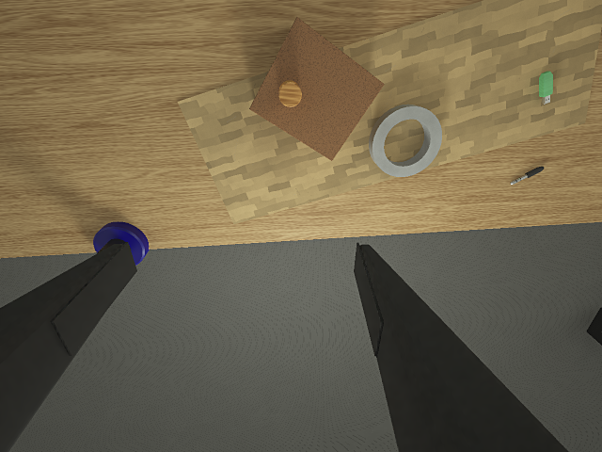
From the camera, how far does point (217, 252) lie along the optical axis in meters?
1.469

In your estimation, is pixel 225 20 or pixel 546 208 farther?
pixel 546 208

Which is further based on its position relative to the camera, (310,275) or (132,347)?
(132,347)

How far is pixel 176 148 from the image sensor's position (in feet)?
1.629

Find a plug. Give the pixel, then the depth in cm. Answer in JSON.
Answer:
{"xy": [546, 86], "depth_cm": 47.0}

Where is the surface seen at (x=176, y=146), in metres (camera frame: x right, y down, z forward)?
(-0.205, -0.131, 0.495)

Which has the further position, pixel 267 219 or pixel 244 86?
pixel 267 219

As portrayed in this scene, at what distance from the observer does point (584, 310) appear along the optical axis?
5.946 ft

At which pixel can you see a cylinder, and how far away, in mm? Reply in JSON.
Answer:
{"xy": [290, 93], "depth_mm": 352}

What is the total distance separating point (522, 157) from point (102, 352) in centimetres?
214.9

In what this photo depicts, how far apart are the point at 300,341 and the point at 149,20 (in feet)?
5.605

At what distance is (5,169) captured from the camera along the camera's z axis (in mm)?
498

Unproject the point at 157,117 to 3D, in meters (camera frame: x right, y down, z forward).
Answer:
(-0.225, -0.170, 0.472)

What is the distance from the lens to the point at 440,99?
0.481 m

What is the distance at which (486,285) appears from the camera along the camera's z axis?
167.3cm

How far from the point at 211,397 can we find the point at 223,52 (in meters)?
2.169

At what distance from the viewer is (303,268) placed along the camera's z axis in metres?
1.545

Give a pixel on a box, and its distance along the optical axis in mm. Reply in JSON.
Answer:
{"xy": [323, 89], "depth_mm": 386}

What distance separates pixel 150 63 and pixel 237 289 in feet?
4.225

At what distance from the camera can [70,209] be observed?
53.7 cm
